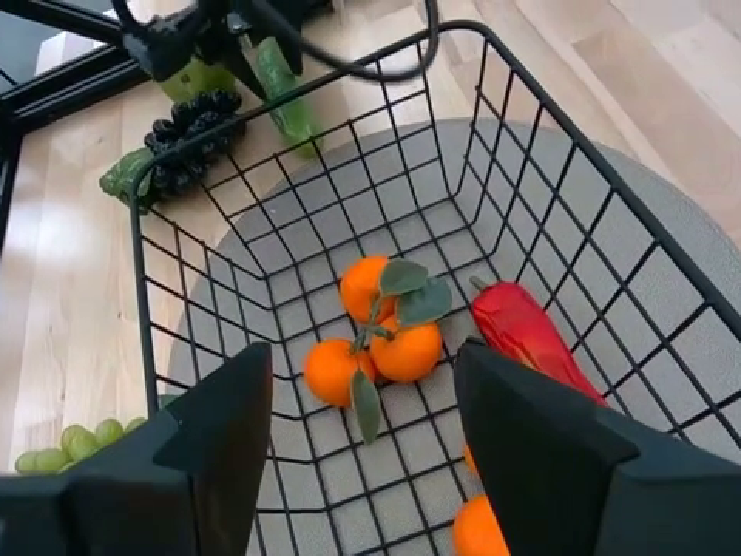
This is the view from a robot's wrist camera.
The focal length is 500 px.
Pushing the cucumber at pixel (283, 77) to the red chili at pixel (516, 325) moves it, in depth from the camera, closer
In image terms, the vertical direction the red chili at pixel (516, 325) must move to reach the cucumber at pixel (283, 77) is up.
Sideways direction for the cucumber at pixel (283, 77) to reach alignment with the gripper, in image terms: right.
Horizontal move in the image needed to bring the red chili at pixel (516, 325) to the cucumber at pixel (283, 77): left.
